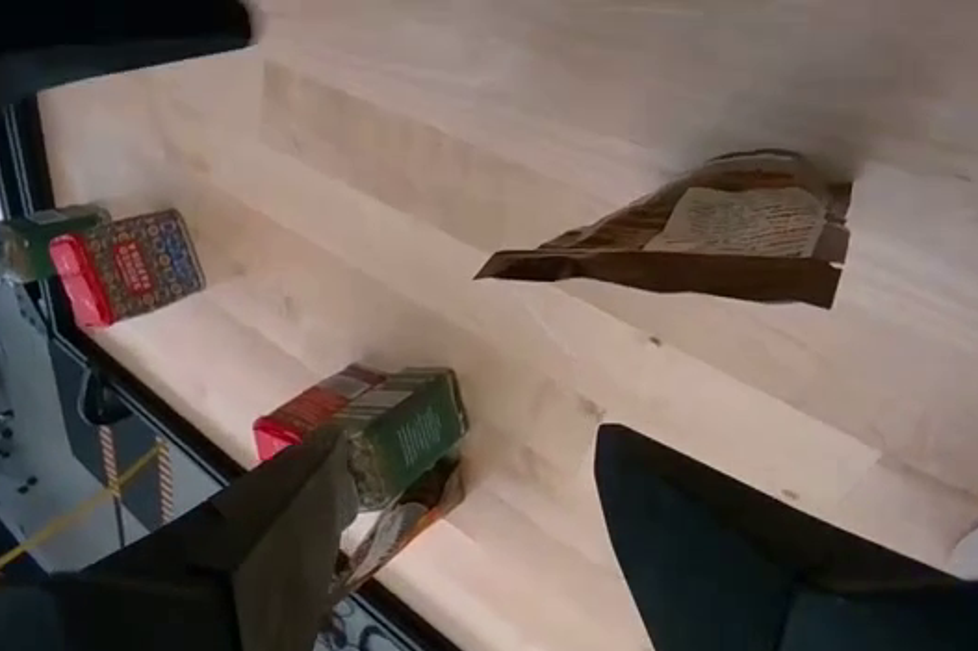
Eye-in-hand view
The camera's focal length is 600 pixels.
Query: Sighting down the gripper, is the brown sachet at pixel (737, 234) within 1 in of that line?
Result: No
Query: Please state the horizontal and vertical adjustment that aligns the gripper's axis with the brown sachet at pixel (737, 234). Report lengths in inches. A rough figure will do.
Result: Right by 3 in; up by 1 in
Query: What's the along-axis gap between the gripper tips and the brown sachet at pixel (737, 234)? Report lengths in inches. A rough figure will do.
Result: 2 in
